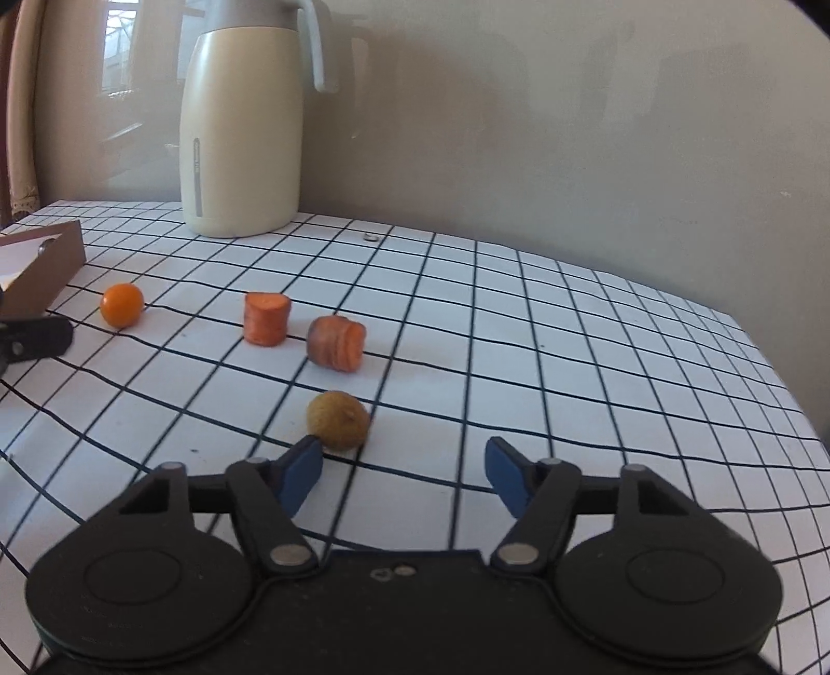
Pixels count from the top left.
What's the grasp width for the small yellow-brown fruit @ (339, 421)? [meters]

0.029 m.

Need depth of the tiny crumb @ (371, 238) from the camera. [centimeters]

38.5 cm.

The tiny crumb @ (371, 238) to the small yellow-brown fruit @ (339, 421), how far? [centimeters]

26.5 cm.

